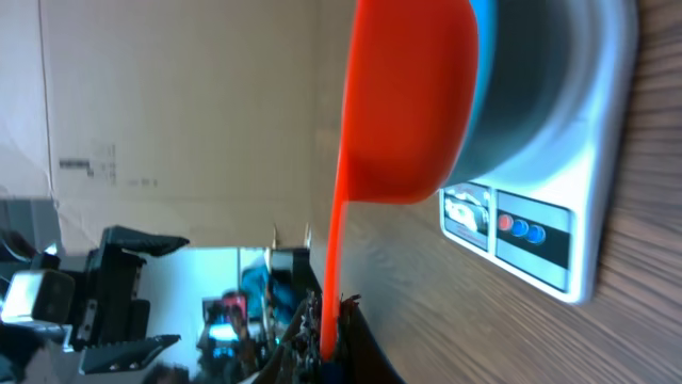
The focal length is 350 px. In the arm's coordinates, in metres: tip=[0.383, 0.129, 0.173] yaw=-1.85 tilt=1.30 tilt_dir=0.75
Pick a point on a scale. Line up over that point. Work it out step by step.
Scale: pixel (522, 214)
Spot straight below the gripper: right of the picture
Offset right in the picture ≈ -0.096 m
Offset up in the picture ≈ 0.032 m
Picture right, in the arm's axes = (cos(yaw), sin(yaw)) = (cos(-1.85), sin(-1.85)) = (-0.276, -0.961)
Picture up, in the arm's axes = (-sin(yaw), cos(yaw)) = (0.961, -0.276)
Move = offset right · picture right + offset up · picture up = -0.096 · (-0.276, -0.961) + 0.032 · (0.961, -0.276) = (0.057, 0.083) m
Goal = tip + move = (0.383, 0.129) + (0.057, 0.083) = (0.440, 0.212) m
Length of the move = √(0.057² + 0.083²) = 0.101 m
Already lined up (within 0.02 m)? 0.101 ≥ 0.02, so no
